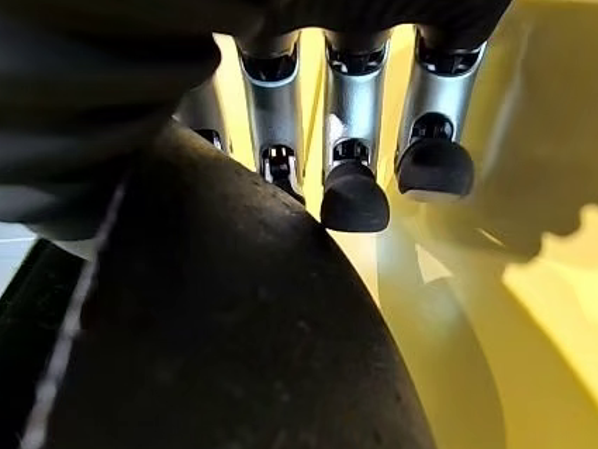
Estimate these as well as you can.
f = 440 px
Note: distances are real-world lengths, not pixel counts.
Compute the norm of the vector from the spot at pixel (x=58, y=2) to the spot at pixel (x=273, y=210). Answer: 4.4 cm
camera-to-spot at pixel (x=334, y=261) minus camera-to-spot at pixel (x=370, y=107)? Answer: -4.1 cm
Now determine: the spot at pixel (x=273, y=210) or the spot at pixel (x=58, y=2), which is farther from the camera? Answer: the spot at pixel (x=273, y=210)
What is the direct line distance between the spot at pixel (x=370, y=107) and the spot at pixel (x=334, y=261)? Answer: 5.8 cm
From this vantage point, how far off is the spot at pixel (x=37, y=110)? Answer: 5.4 cm
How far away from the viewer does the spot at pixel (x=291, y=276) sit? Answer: 7.1 cm
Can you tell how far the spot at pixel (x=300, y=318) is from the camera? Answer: 6.5 cm
